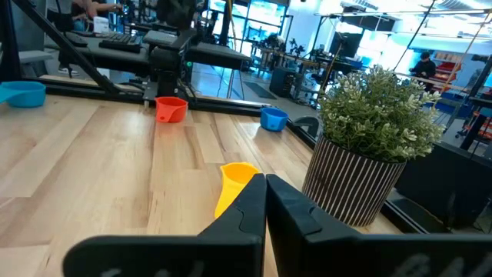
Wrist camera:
What's the planar correction from the current tool axis to the yellow cup near (231, 185)? Write numbers in words.
left: one inch / down: five inches

Forward gap along the gripper's pointing direction between gripper tips and the yellow cup near (231, 185)? Write numbers in words.
nine inches

